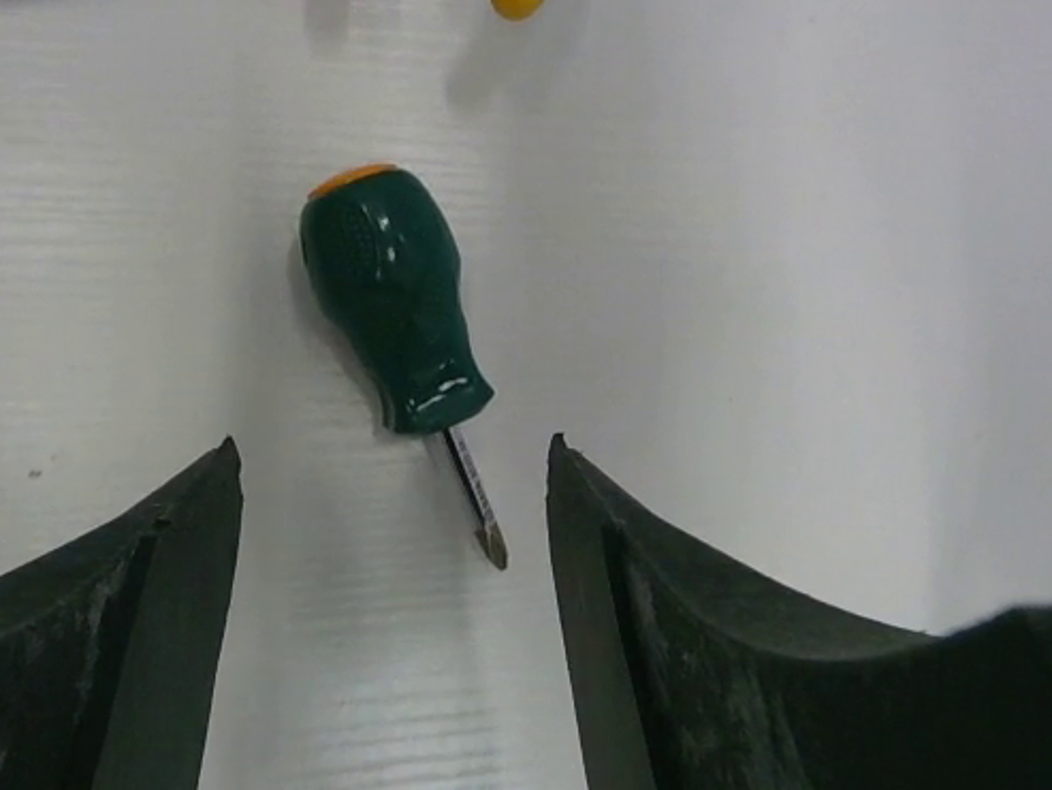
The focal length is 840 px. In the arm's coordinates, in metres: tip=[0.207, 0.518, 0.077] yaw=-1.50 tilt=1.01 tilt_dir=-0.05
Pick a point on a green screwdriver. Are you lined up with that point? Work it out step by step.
Green screwdriver: at (380, 253)
Spot straight below the gripper: (361, 470)
Error right in the image: about 0.001 m
Error up in the image: about 0.045 m
Image right, in the arm's axes = (cos(yaw), sin(yaw)) = (cos(-1.50), sin(-1.50)) = (0.071, -0.997)
Image up, in the arm's axes = (-sin(yaw), cos(yaw)) = (0.997, 0.071)
Move = error right * image right + error up * image up = 0.001 * (0.071, -0.997) + 0.045 * (0.997, 0.071) = (0.045, 0.002) m
Goal = tip + move = (0.207, 0.518) + (0.045, 0.002) = (0.252, 0.520) m
Length of the move = sqrt(0.045^2 + 0.002^2) = 0.045 m
Lined up (within 0.02 m)? 0.045 >= 0.02, so no
